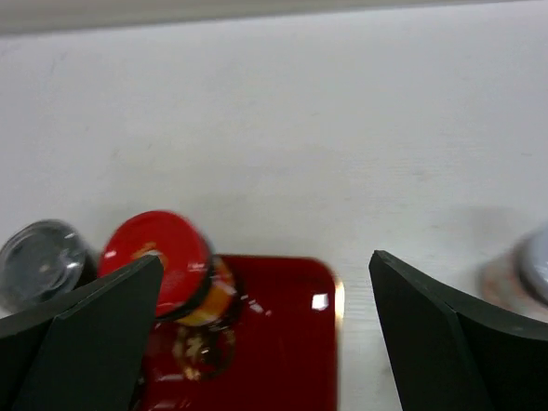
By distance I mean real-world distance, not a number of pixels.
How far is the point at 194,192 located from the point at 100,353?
304 millimetres

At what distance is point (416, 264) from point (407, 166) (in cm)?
10.3

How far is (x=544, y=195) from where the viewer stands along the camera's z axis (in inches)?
13.54

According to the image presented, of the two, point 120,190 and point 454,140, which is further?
point 120,190

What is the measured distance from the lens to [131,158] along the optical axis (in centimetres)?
42.6

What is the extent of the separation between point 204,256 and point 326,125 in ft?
0.80

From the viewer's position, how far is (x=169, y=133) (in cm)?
43.5

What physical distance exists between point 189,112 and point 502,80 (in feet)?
1.18

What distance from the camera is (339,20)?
47.6cm

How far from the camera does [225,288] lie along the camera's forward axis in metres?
0.28

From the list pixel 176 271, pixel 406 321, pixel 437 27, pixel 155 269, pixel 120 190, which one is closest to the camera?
pixel 406 321

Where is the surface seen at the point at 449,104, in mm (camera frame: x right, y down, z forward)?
(193, -111, 401)

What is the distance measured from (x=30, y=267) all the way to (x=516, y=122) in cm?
45.5

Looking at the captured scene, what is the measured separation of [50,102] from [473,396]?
0.56 meters

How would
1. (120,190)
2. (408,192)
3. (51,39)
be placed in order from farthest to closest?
(51,39), (120,190), (408,192)

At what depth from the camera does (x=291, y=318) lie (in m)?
0.33

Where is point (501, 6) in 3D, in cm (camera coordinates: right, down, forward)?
(28.1, -24.6, 45.1)

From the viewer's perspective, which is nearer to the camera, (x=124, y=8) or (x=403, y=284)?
(x=403, y=284)

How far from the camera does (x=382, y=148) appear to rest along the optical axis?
1.274 feet

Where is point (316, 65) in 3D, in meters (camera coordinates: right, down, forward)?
(0.052, -0.171, 0.449)

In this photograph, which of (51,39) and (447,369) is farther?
(51,39)

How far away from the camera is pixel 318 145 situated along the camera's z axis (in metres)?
0.40

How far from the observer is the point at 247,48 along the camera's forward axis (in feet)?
1.56
